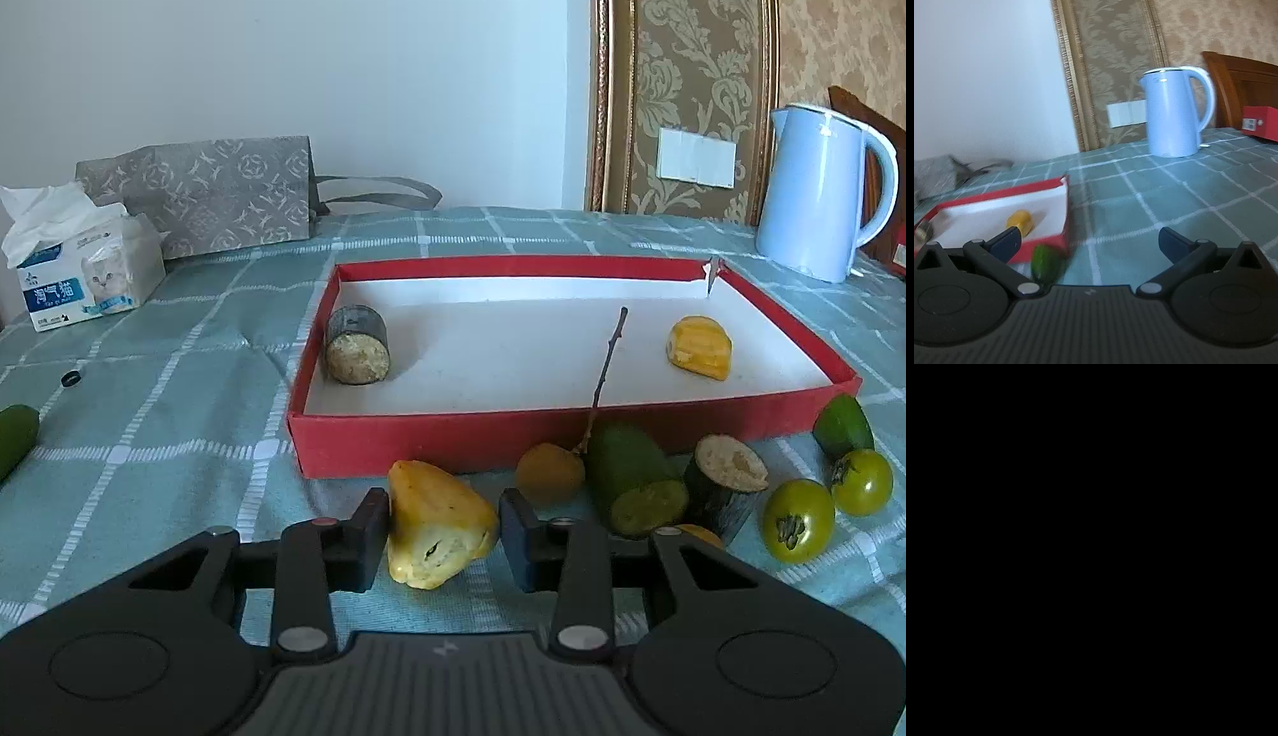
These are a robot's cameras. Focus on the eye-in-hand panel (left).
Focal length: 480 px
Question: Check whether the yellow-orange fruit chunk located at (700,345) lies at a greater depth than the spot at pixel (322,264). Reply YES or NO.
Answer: NO.

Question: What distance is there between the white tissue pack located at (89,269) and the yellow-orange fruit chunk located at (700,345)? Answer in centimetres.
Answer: Roughly 48.3 cm in a straight line.

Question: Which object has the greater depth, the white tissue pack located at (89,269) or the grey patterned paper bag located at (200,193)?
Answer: The grey patterned paper bag is further away.

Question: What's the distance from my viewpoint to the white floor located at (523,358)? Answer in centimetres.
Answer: 28.4 cm from the camera.

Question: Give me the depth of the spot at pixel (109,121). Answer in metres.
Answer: About 0.609 m.

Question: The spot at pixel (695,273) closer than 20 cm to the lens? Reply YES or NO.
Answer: NO.

